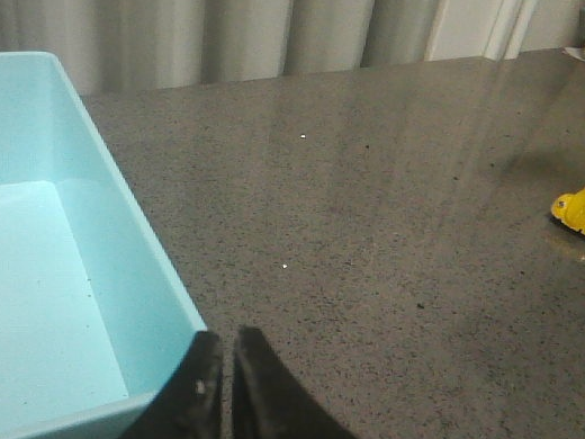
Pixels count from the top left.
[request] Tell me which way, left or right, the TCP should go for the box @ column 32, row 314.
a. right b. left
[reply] b
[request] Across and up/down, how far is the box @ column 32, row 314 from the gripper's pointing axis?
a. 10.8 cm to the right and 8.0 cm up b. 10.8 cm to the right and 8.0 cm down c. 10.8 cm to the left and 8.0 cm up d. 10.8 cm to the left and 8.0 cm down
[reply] d
